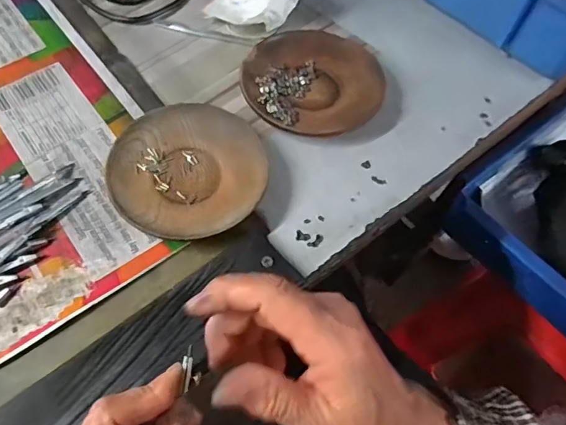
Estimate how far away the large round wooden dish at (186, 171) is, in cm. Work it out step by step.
Endpoints: (104, 171), (269, 171)
True span ~ 12.2 cm
Span in the image = 269 - 104 = 165 px
Focal length ~ 470 px
Depth = focal length * true span / span in the image = 470 * 12.2 / 165 = 34.8 cm
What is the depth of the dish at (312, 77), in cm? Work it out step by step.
Endpoints: (239, 83), (386, 83)
True span ~ 12.3 cm
Span in the image = 386 - 239 = 147 px
Depth = focal length * true span / span in the image = 470 * 12.3 / 147 = 39.3 cm
